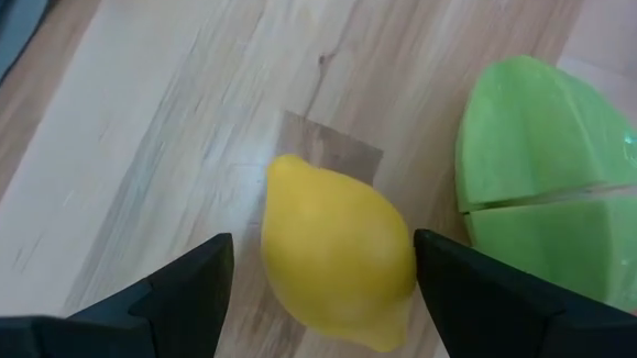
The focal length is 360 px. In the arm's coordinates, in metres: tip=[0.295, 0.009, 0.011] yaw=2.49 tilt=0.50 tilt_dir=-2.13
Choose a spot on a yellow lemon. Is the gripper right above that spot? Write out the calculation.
Yellow lemon: at (339, 253)
Going straight down, the gripper lands at: (321, 247)
Gap right in the image: about 0.004 m
Gap up in the image: about -0.002 m
Image right, in the arm's axes = (cos(yaw), sin(yaw)) = (cos(2.49), sin(2.49)) = (-0.795, 0.606)
Image up, in the arm's axes = (-sin(yaw), cos(yaw)) = (-0.606, -0.795)
Move = gap right * image right + gap up * image up = 0.004 * (-0.795, 0.606) + (-0.002) * (-0.606, -0.795) = (-0.002, 0.004) m
New position = tip + move = (0.295, 0.009) + (-0.002, 0.004) = (0.293, 0.013) m
Length of the move = sqrt((-0.002)^2 + 0.004^2) = 0.004 m
Lined up (within 0.02 m)? 0.004 < 0.02, so yes
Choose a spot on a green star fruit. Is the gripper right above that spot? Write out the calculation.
Green star fruit: at (544, 192)
Going straight down, the gripper lands at: (321, 247)
Gap right in the image: about 0.057 m
Gap up in the image: about 0.014 m
Image right, in the arm's axes = (cos(yaw), sin(yaw)) = (cos(2.49), sin(2.49)) = (-0.795, 0.606)
Image up, in the arm's axes = (-sin(yaw), cos(yaw)) = (-0.606, -0.795)
Move = gap right * image right + gap up * image up = 0.057 * (-0.795, 0.606) + 0.014 * (-0.606, -0.795) = (-0.054, 0.023) m
New position = tip + move = (0.295, 0.009) + (-0.054, 0.023) = (0.241, 0.032) m
Length of the move = sqrt((-0.054)^2 + 0.023^2) = 0.059 m
Lined up (within 0.02 m)? 0.059 >= 0.02, so no
